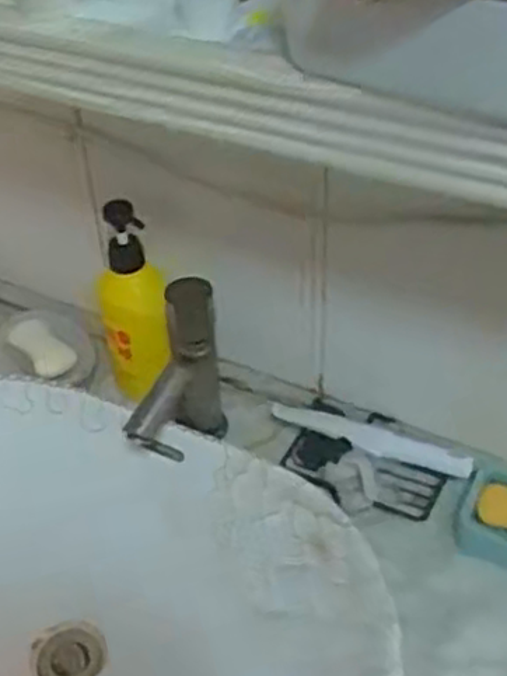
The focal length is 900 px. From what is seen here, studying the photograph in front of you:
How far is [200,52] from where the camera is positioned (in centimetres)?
53.9

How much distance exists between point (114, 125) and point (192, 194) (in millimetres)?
94

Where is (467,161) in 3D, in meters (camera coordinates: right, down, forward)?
(0.113, -0.093, 0.489)

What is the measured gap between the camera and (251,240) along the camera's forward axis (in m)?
0.820

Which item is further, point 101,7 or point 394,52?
point 101,7

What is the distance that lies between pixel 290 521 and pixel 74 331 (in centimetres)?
32.3

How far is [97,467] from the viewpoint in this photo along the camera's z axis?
2.861 feet

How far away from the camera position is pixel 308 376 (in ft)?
2.947

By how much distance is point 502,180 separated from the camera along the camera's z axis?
19.14 inches

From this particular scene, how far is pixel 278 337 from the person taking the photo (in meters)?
0.888

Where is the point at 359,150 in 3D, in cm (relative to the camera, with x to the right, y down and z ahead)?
(6.0, -10.7, 52.1)

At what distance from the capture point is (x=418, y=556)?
80.6cm

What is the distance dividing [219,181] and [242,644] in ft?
1.345

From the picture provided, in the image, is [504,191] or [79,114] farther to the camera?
[79,114]

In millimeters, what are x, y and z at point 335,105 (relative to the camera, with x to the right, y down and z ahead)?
(45, -128, 504)

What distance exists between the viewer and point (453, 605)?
2.523 feet

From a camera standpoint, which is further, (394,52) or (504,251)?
(504,251)

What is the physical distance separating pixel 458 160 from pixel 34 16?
0.298 m

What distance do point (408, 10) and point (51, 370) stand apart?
2.031 ft

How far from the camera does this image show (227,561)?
0.820 m

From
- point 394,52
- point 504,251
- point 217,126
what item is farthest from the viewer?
point 504,251

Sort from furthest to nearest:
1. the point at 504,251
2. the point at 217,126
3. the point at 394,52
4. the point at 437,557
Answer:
the point at 437,557, the point at 504,251, the point at 217,126, the point at 394,52

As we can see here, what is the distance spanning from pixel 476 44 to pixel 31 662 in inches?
26.44
